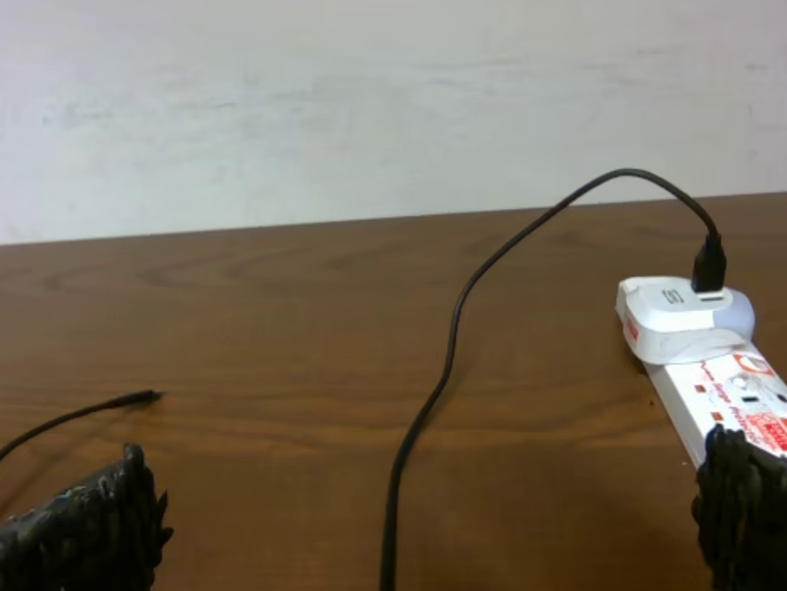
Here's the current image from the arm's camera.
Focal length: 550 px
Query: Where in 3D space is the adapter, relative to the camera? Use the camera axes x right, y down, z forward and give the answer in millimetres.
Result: (155, 7, 317)
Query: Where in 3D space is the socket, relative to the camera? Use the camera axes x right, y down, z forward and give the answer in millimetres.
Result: (178, 53, 297)
